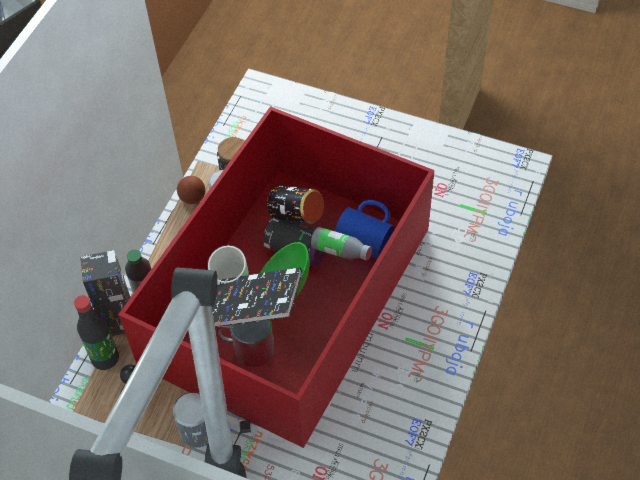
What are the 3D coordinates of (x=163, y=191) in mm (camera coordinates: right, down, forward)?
(-471, -146, 3148)

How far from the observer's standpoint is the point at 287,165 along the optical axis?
245.7 cm

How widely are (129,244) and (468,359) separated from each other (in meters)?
1.219

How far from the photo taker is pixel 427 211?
7.565ft

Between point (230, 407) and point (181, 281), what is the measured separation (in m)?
0.628

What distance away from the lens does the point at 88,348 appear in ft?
7.010

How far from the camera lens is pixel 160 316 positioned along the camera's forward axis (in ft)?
7.209

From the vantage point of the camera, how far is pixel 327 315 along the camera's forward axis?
2.268m

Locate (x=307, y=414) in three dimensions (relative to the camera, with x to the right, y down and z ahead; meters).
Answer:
(-0.024, 0.337, 2.019)

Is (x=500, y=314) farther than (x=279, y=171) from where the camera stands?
Yes

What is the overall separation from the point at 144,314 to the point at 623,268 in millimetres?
1753

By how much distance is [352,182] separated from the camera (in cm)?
237.9

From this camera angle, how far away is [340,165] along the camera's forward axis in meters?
2.351

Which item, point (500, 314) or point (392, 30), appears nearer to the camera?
point (500, 314)

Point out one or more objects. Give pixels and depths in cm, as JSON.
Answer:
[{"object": "book", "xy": [256, 297], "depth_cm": 204.5}, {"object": "cup", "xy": [228, 263], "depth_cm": 219.8}]

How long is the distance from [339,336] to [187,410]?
0.330 metres

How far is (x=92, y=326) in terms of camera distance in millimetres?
2080

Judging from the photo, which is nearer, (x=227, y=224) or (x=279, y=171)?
(x=227, y=224)
